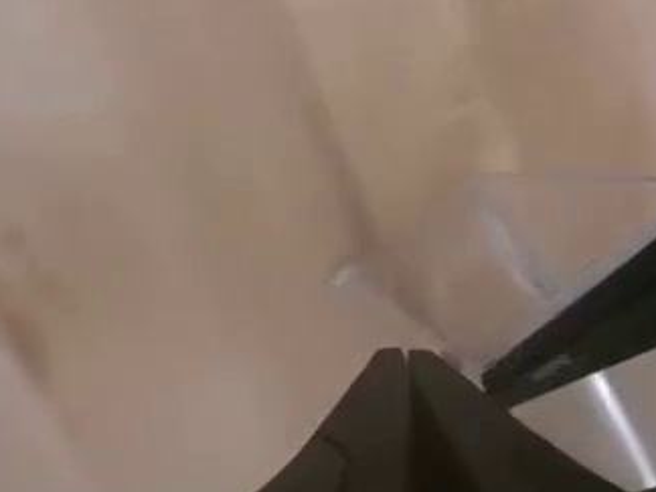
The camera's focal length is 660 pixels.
Question: Checking: how far is the surface at [414, 199] from my camera right now? Answer in mm. Just the number.
Answer: 176

Question: Estimate depth: the surface at [57, 446]. Answer in mm. Just the number.
Answer: 160

Question: I'd like the distance from the camera to the surface at [260, 211]. Answer in mm. Just the number.
Answer: 166

Question: The surface at [320, 276] — depth? Answer in mm. Just the number.
Answer: 172

Question: How far is the surface at [213, 355] from where the picture was taken? Answer in mm. Just the number.
Answer: 167

